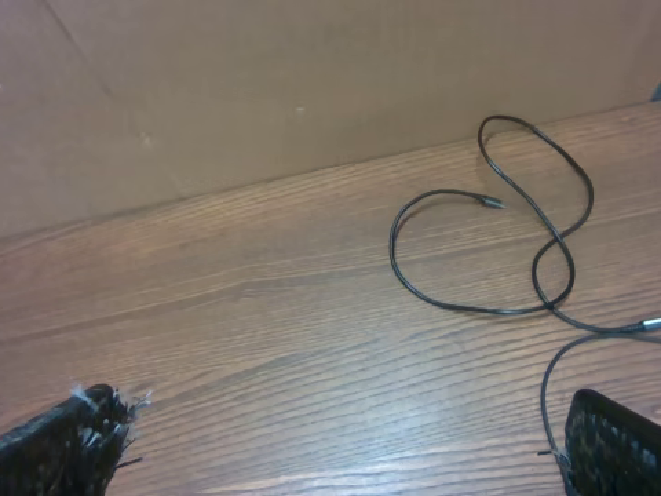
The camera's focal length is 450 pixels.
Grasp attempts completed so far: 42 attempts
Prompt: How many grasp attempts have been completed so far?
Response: A total of 42 grasp attempts have been completed so far.

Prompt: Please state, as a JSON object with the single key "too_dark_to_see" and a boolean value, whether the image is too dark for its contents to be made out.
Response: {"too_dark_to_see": false}

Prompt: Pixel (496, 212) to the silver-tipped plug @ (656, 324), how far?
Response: Roughly 20.6 cm.

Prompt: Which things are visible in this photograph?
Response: The photograph shows a thin black cable with metallic ends, a wood-grain surface, a plain brownish panel behind it, and two dark gripper fingers with frayed material.

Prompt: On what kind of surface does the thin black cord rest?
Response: On a wood-grain surface

